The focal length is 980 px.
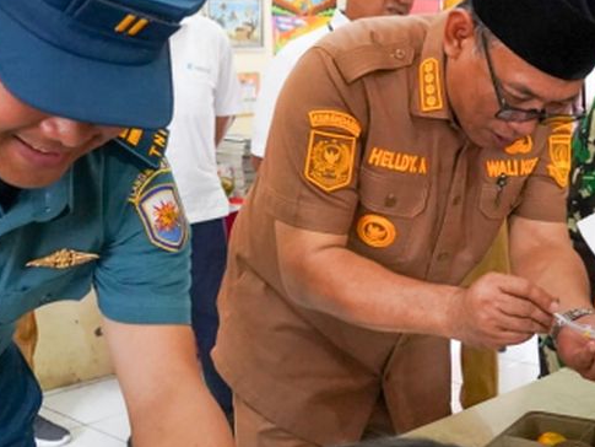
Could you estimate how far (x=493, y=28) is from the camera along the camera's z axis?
173cm

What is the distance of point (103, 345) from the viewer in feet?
15.6

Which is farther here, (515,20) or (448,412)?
(448,412)

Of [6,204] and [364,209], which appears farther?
[364,209]

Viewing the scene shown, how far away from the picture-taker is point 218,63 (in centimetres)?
388

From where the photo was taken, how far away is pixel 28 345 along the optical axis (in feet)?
13.4

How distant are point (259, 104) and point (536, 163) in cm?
206

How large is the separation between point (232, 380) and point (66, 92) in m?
1.21

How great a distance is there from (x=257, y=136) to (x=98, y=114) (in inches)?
119

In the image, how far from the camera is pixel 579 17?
5.37ft

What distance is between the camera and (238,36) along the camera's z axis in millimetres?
5040

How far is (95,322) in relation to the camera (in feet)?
15.6

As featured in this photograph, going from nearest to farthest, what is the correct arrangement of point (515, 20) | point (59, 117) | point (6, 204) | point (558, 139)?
1. point (59, 117)
2. point (6, 204)
3. point (515, 20)
4. point (558, 139)

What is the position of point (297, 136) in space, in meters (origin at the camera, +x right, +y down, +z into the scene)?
(0.00, -0.16, 1.87)

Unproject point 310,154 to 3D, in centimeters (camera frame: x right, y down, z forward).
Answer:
(3, -13, 186)

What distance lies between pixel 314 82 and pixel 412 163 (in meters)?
0.24

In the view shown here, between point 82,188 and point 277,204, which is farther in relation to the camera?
point 277,204

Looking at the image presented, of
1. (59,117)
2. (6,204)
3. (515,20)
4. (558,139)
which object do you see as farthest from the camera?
(558,139)

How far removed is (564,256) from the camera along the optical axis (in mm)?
2081

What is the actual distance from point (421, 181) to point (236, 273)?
19.0 inches

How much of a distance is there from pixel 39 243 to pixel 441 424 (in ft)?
3.08

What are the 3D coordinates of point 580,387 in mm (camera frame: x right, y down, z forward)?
(646, 373, 2169)

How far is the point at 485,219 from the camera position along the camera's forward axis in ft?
6.85
